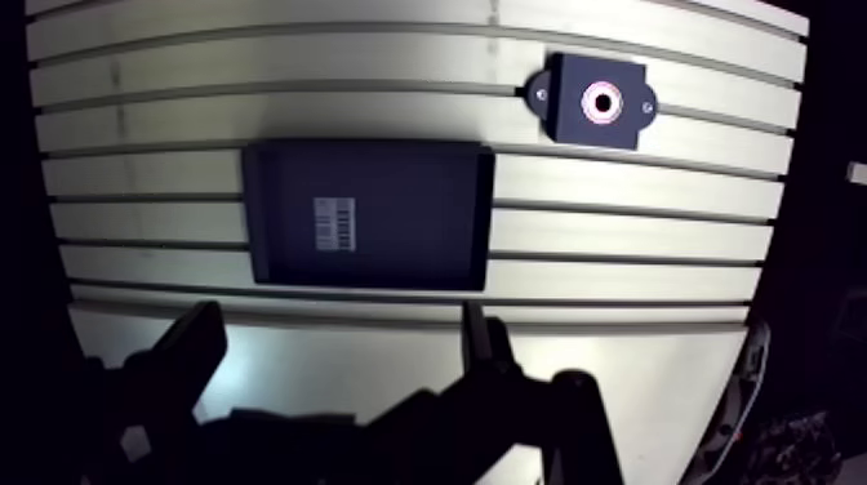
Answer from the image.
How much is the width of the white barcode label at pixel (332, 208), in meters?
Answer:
approx. 0.035m
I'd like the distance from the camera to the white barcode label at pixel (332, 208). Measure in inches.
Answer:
approx. 16.9in
